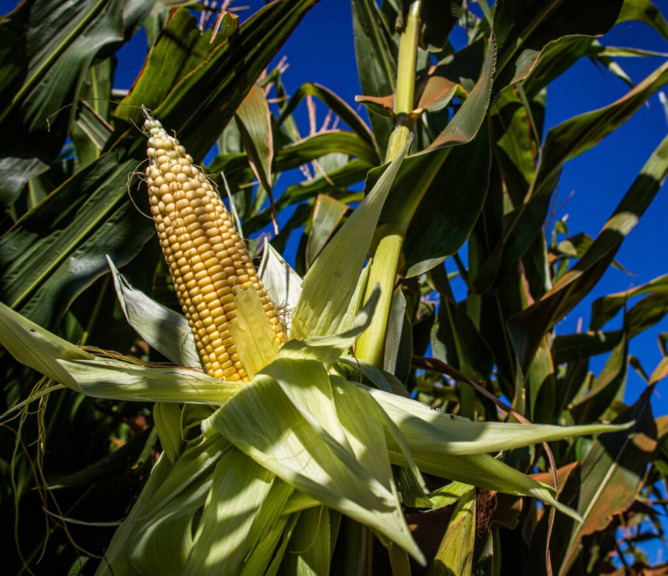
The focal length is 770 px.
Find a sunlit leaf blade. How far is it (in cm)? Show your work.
Position in the image: (466, 430)
Opposite edges: (376, 400), (627, 426)
Span in pixels = √((627 − 376)² + (426 − 400)²) = 252 px
True span ≈ 15.3 cm
Depth = focal length × true span / span in pixels = 770 × 15.3 / 252 = 46.8 cm
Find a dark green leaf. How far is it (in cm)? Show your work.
Position in the image: (612, 473)
Opposite edges: (560, 575), (652, 386)
Span in pixels = √((652 − 560)² + (575 − 386)²) = 210 px
True span ≈ 23.0 cm
Depth = focal length × true span / span in pixels = 770 × 23.0 / 210 = 84.3 cm
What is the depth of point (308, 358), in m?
0.504
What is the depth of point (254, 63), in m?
0.733
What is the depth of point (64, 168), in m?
1.017
